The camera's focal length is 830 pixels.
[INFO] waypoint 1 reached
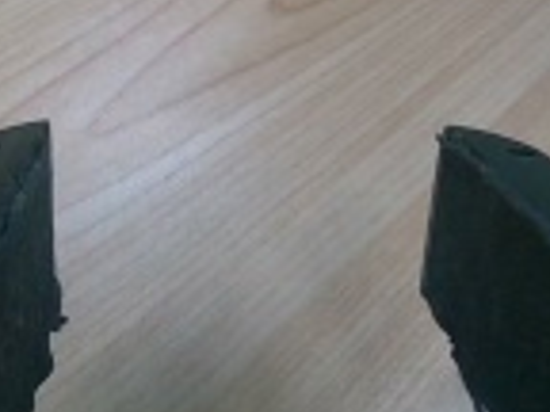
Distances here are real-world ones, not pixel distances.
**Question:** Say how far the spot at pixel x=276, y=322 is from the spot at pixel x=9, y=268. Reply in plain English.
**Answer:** About 6.1cm.

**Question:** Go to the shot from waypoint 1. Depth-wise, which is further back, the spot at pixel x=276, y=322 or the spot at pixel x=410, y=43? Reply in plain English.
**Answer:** The spot at pixel x=410, y=43, it's more distant.

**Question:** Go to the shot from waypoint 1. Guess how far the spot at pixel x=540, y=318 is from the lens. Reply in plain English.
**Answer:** 8.2cm or so.

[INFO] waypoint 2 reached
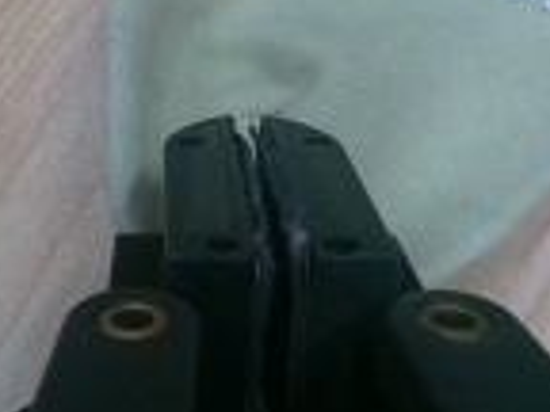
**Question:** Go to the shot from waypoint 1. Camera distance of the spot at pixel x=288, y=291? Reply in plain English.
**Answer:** I'd say 13.5cm.

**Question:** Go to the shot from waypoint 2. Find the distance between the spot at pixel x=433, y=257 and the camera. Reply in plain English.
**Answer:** That's 9.9cm.

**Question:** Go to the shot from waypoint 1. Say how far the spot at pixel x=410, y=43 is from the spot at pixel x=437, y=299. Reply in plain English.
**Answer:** Close to 8.3cm.

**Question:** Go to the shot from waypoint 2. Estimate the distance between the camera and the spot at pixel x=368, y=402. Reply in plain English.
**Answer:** I'd estimate 7.7cm.

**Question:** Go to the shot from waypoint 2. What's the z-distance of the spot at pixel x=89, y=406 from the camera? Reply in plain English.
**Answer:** It's about 6.0cm away.

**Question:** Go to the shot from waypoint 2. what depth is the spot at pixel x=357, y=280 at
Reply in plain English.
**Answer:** The camera is 7.6cm from the spot at pixel x=357, y=280.

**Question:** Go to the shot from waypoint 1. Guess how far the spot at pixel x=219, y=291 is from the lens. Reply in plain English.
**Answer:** The depth is 13.1cm.

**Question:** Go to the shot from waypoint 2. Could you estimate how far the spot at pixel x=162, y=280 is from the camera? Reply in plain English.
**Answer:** 7.9cm, roughly.

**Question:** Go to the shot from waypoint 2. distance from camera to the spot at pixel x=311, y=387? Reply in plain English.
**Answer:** 7.7cm.

